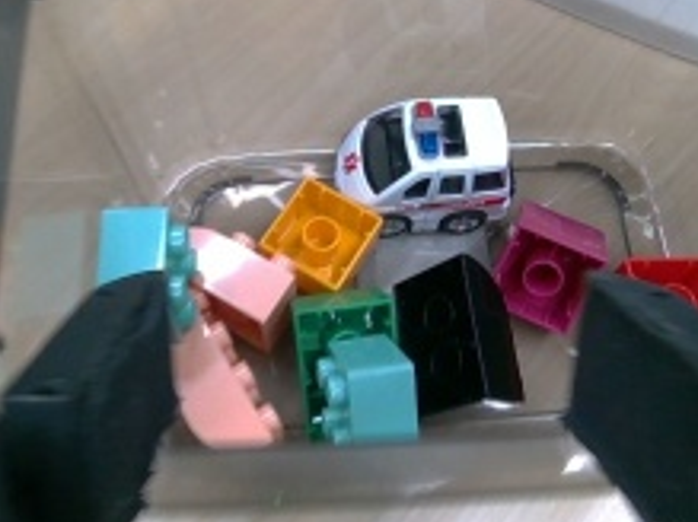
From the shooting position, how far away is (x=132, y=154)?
244 mm

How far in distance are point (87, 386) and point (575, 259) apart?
7.83 inches

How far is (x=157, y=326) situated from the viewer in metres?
0.093

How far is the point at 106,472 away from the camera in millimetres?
74

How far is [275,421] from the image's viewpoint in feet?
0.675

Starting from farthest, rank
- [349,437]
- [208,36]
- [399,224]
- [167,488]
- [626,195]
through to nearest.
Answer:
[208,36] → [626,195] → [399,224] → [349,437] → [167,488]

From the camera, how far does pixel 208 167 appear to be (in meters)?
0.277

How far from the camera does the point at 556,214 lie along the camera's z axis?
0.252 metres

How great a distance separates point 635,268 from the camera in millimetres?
246

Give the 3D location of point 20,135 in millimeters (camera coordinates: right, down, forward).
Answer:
(-76, -29, 157)

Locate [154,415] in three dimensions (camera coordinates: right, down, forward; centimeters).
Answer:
(-2.6, 2.1, 9.0)

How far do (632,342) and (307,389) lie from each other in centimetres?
14.8

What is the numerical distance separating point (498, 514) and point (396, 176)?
0.120 meters

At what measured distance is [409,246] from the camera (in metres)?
0.267

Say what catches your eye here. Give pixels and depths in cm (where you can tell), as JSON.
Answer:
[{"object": "pink brick", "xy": [240, 288], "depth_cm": 22.1}, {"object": "green brick", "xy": [342, 326], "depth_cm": 22.3}, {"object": "orange brick", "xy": [323, 233], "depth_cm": 24.5}, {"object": "light-blue brick", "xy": [135, 243], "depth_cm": 19.2}, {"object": "red brick", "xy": [680, 288]}, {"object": "magenta brick", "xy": [549, 268], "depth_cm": 24.7}]

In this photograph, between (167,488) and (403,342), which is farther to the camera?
(403,342)

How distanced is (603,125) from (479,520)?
6.73 inches

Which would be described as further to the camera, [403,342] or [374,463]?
[403,342]
